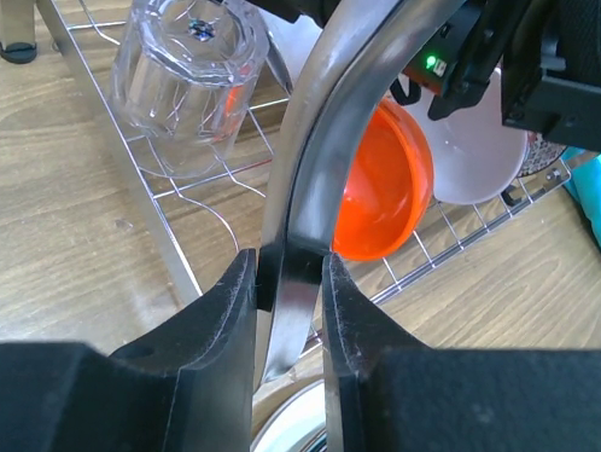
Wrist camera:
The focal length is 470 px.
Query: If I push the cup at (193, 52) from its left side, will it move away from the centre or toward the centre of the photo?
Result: toward the centre
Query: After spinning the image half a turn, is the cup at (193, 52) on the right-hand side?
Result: yes
